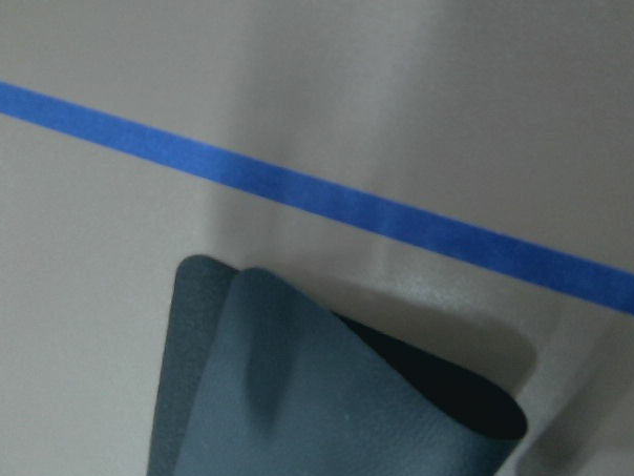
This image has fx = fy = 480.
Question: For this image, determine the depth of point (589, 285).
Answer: 11.3 cm.

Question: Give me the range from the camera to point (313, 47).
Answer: Estimated at 11.3 cm.

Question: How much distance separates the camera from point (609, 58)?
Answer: It's about 9.6 cm away.

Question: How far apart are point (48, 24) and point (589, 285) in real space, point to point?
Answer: I'd say 15.6 cm.

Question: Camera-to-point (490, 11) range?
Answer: 9.9 cm.

